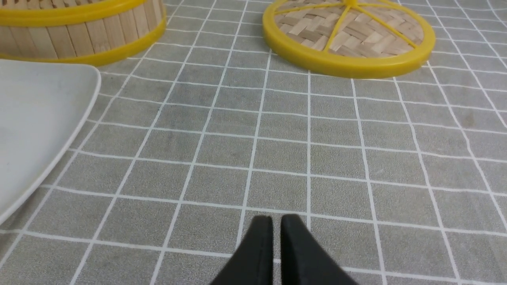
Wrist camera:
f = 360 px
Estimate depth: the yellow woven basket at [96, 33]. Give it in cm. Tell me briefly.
About 37.8cm from the camera.
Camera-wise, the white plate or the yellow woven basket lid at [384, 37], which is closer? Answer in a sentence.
It's the white plate.
